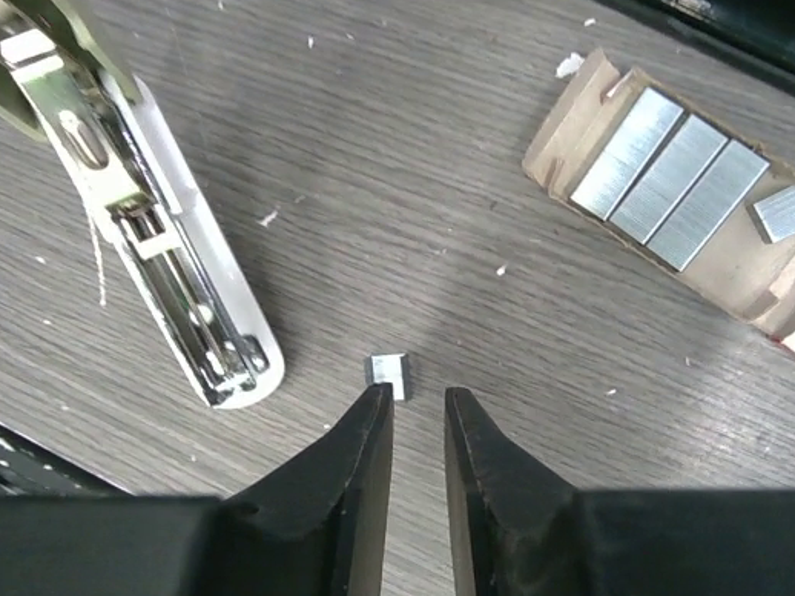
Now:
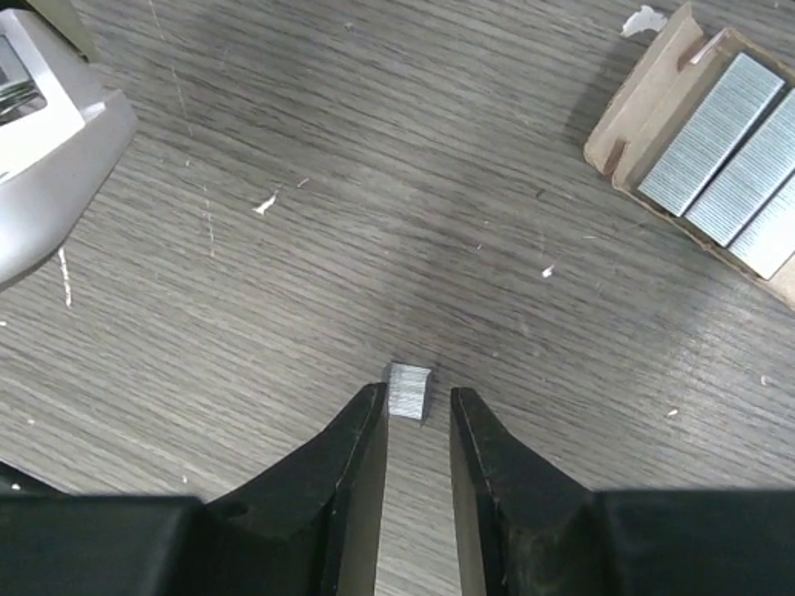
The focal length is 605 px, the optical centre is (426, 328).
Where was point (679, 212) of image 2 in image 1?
[604, 217]
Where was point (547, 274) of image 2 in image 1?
[500, 272]
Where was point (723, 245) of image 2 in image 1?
[643, 243]
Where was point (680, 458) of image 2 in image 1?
[620, 433]
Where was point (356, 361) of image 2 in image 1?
[342, 350]
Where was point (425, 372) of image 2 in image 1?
[401, 359]
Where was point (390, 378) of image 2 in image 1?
[374, 366]
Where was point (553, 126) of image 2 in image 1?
[503, 150]
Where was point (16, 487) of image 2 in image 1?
[48, 468]
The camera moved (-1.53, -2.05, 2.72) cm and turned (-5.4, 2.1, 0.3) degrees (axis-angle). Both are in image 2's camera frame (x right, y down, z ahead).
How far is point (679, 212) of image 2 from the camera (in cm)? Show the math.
Match in image 1: (604, 217)
Lens distortion: small
With the camera's turn undone = (604, 217) rotated by (5.4, -2.1, -0.3) degrees = (583, 157)
Parallax in x = 583 - 679 = -96 px
Pixels from centre = 583 - 426 = 157 px
Depth = (focal length * move right - pixels from centre * move ahead) / parallax = (605 * (-1.53) - 157 * 2.72) / (-96) = (-925.65 - 427.04) / (-96) = -1352.69 / (-96) = 14.1 cm
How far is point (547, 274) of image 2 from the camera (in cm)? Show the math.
Match in image 1: (500, 272)
Lens distortion: small
With the camera's turn undone = (500, 272) rotated by (5.4, -2.1, -0.3) degrees = (478, 214)
Parallax in x = 478 - 547 = -69 px
Pixels from centre = 478 - 426 = 52 px
Depth = (focal length * move right - pixels from centre * move ahead) / parallax = (605 * (-1.53) - 52 * 2.72) / (-69) = (-925.65 - 141.44) / (-69) = -1067.09 / (-69) = 15.5 cm
